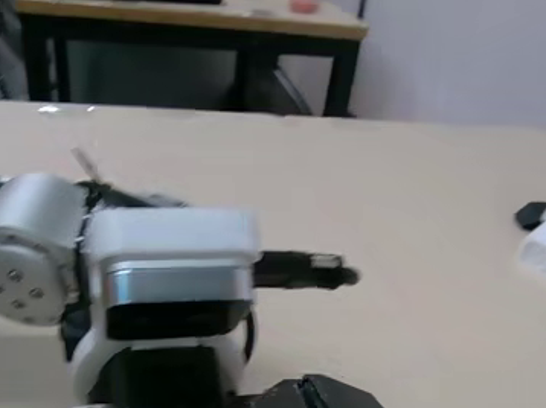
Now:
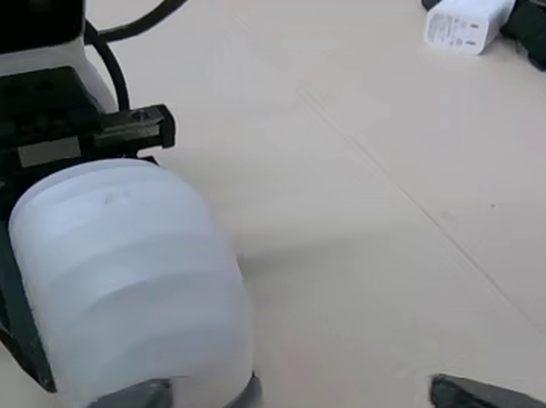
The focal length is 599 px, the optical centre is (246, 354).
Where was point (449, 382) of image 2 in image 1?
on the gripper
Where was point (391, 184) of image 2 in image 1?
out of view
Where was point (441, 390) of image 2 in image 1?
on the gripper
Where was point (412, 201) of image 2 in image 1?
out of view
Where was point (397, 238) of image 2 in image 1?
out of view
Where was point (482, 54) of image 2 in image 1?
out of view
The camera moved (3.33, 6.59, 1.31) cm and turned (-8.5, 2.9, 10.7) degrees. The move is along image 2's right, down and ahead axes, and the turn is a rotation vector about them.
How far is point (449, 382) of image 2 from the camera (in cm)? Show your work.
Match in image 1: it moves with the camera, so can't triangulate
Depth by eye ~ 10.0 cm
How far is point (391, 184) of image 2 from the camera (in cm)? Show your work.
Match in image 1: out of view, so can't triangulate
Depth by eye ~ 34.9 cm
